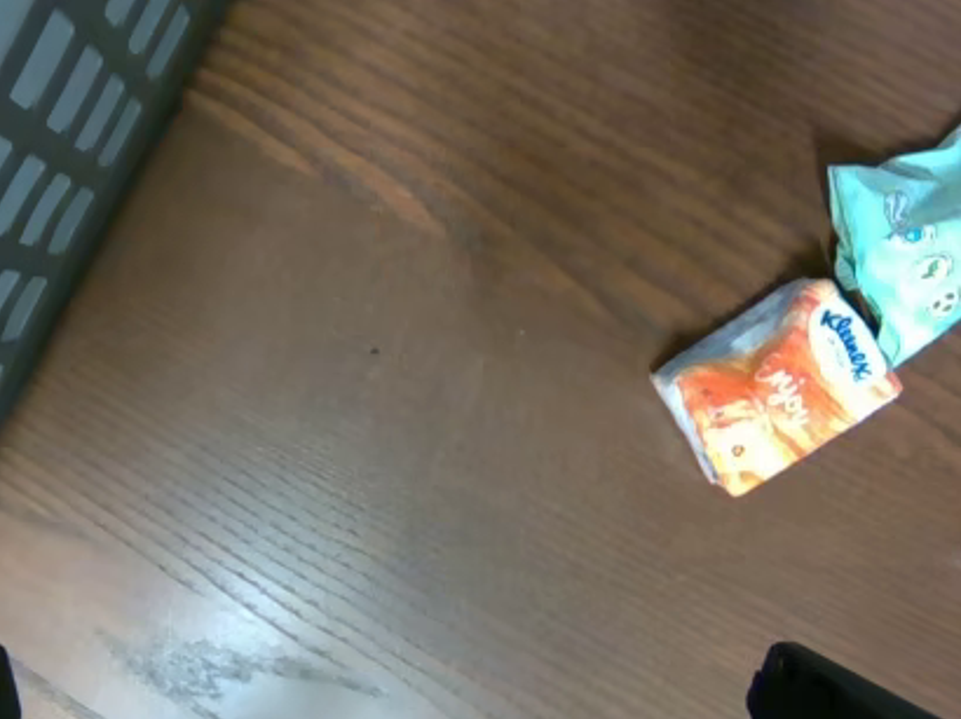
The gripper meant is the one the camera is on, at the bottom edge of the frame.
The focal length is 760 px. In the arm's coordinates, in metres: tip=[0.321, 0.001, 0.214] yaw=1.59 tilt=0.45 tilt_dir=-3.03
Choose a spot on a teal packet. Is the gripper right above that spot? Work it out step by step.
Teal packet: at (950, 216)
Going straight down, the gripper lands at: (397, 498)
Gap right in the picture ≈ 0.194 m
Gap up in the picture ≈ 0.106 m
Picture right, in the arm's axes = (cos(yaw), sin(yaw)) = (cos(1.59), sin(1.59)) = (-0.019, 1.000)
Picture up, in the arm's axes = (-sin(yaw), cos(yaw)) = (-1.000, -0.019)
Move = gap right × picture right + gap up × picture up = 0.194 × (-0.019, 1.000) + 0.106 × (-1.000, -0.019) = (-0.110, 0.192) m
Goal = tip + move = (0.321, 0.001) + (-0.110, 0.192) = (0.211, 0.193) m
Length of the move = √((-0.110)² + 0.192²) = 0.221 m
Lined up (within 0.02 m)? 0.221 ≥ 0.02, so no
